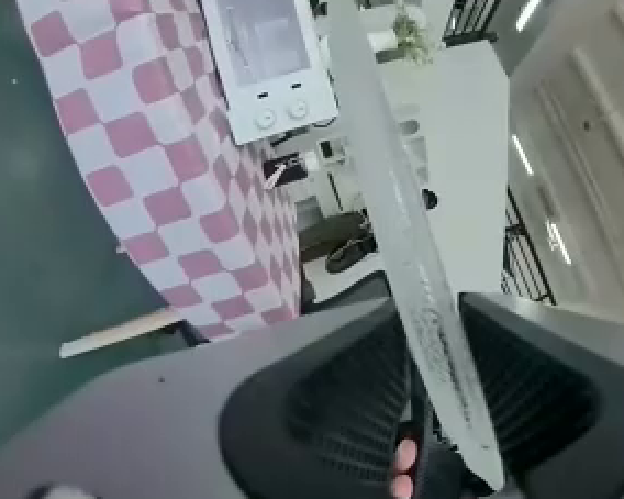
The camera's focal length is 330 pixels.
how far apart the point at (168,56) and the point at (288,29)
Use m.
My estimate is 0.318 meters.
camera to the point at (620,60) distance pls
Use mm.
Roughly 2556 millimeters.
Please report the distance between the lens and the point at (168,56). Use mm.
The point at (168,56) sits about 506 millimeters away.
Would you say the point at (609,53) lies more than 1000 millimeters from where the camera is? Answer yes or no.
yes
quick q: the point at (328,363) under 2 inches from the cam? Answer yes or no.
no
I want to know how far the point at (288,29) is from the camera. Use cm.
68.4 centimeters from the camera.
